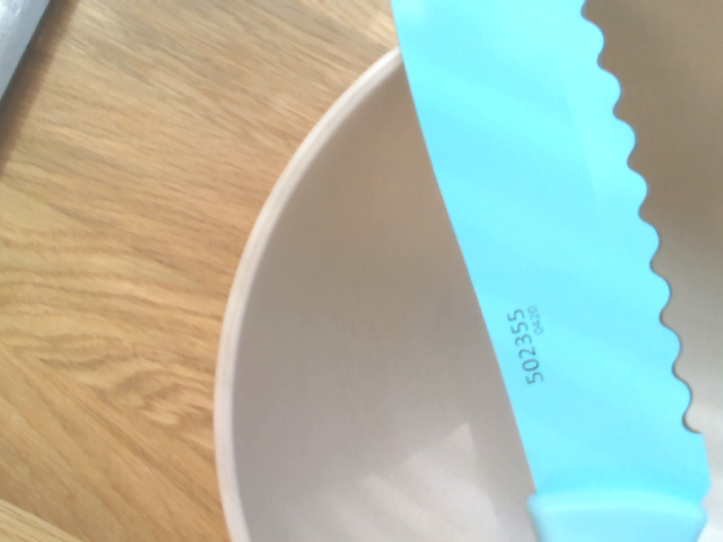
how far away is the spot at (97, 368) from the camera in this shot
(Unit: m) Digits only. 0.228
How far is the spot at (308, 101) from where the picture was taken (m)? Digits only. 0.218
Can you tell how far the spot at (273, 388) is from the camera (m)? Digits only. 0.193
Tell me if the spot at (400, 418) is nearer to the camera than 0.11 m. no
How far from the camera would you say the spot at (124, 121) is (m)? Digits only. 0.222
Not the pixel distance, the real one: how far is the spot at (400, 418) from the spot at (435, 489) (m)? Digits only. 0.025
